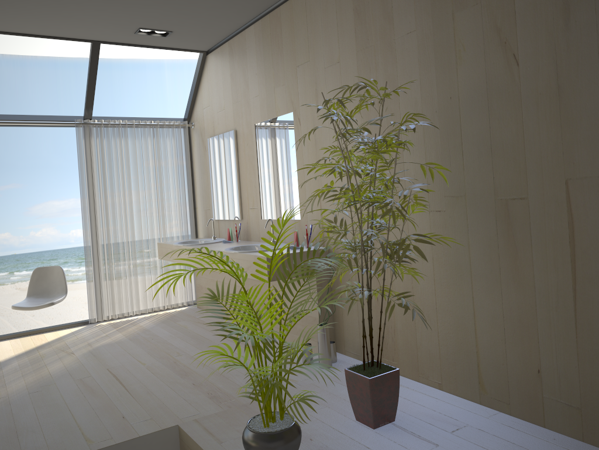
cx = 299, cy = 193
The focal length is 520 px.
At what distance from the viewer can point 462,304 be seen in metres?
2.82

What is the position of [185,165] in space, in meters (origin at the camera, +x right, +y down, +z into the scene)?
(-1.30, -0.32, 5.89)

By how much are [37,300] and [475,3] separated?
172 inches

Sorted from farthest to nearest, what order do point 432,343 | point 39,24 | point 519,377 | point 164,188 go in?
point 164,188 > point 39,24 > point 432,343 > point 519,377

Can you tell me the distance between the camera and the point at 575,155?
2255 mm

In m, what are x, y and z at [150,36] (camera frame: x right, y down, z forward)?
(-1.40, -1.47, 4.85)

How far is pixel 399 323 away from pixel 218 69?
324 centimetres

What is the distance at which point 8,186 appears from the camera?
13974 mm

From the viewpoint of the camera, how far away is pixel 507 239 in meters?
2.56

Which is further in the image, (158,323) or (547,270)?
(158,323)

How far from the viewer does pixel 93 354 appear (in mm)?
4223

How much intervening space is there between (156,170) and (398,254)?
393cm

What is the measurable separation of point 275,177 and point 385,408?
2.30 m

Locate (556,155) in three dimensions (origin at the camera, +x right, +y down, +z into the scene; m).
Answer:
(1.15, -0.17, 2.33)

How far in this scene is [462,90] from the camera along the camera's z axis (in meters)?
2.74

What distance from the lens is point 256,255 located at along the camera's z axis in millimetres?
3685

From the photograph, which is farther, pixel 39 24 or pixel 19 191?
pixel 19 191

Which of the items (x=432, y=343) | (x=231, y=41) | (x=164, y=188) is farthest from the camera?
(x=164, y=188)

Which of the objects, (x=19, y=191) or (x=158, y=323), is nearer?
(x=158, y=323)

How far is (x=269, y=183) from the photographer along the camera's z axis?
14.9 ft

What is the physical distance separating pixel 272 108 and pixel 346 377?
245cm

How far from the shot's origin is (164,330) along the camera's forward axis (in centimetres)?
485

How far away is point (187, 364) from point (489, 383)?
6.99ft
